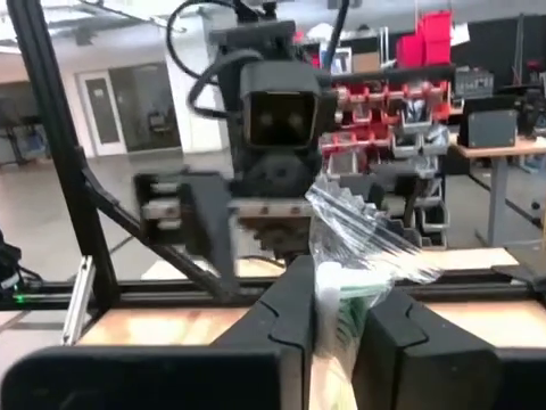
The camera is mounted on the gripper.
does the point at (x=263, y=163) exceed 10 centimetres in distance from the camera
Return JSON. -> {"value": true}
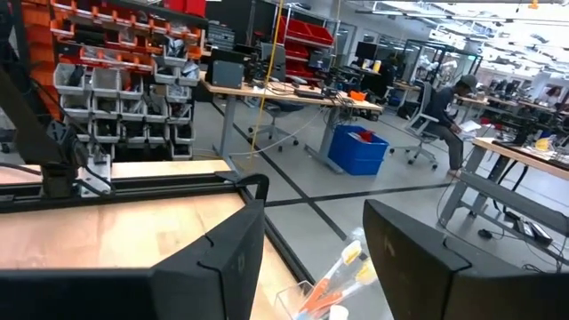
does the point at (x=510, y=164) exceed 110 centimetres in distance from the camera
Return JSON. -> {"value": true}
